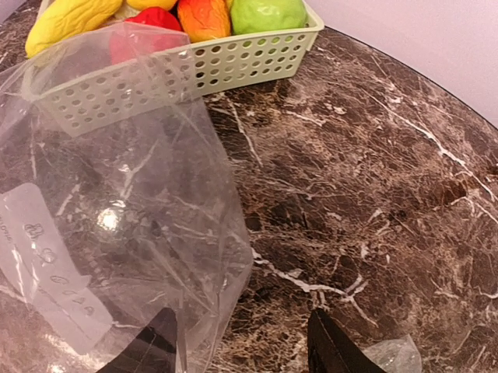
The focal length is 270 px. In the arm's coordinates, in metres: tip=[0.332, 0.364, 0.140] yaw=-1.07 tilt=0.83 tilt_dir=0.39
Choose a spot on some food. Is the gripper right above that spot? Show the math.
Food: pixel (205, 19)
Spot straight below the gripper: (224, 303)
Offset right in the picture ≈ -0.029 m
Offset up in the picture ≈ 0.241 m
Picture right, in the arm's axes = (cos(yaw), sin(yaw)) = (cos(-1.07), sin(-1.07)) = (0.480, -0.877)
Picture up, in the arm's axes = (-sin(yaw), cos(yaw)) = (0.877, 0.480)
Move = offset right × picture right + offset up × picture up = -0.029 × (0.480, -0.877) + 0.241 × (0.877, 0.480) = (0.197, 0.141) m
Target = tip + move = (0.332, 0.364) + (0.197, 0.141) = (0.529, 0.505) m
Length of the move = √(0.197² + 0.141²) = 0.242 m
Lined up (within 0.02 m)? 0.242 ≥ 0.02, so no
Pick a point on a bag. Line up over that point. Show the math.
Bag: pixel (127, 256)
Spot straight below the gripper: (224, 303)
Offset right in the picture ≈ -0.086 m
Offset up in the picture ≈ 0.037 m
Picture right, in the arm's axes = (cos(yaw), sin(yaw)) = (cos(-1.07), sin(-1.07)) = (0.480, -0.877)
Picture up, in the arm's axes = (-sin(yaw), cos(yaw)) = (0.877, 0.480)
Move = offset right × picture right + offset up × picture up = -0.086 × (0.480, -0.877) + 0.037 × (0.877, 0.480) = (-0.009, 0.093) m
Target = tip + move = (0.332, 0.364) + (-0.009, 0.093) = (0.323, 0.457) m
Length of the move = √((-0.009)² + 0.093²) = 0.093 m
Lined up already (within 0.02 m)? 0.093 ≥ 0.02, so no
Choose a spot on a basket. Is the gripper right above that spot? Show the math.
Basket: pixel (230, 62)
Spot straight below the gripper: (224, 303)
Offset right in the picture ≈ -0.002 m
Offset up in the picture ≈ 0.213 m
Picture right, in the arm's axes = (cos(yaw), sin(yaw)) = (cos(-1.07), sin(-1.07)) = (0.480, -0.877)
Picture up, in the arm's axes = (-sin(yaw), cos(yaw)) = (0.877, 0.480)
Move = offset right × picture right + offset up × picture up = -0.002 × (0.480, -0.877) + 0.213 × (0.877, 0.480) = (0.186, 0.104) m
Target = tip + move = (0.332, 0.364) + (0.186, 0.104) = (0.518, 0.468) m
Length of the move = √(0.186² + 0.104²) = 0.213 m
Lined up (within 0.02 m)? 0.213 ≥ 0.02, so no
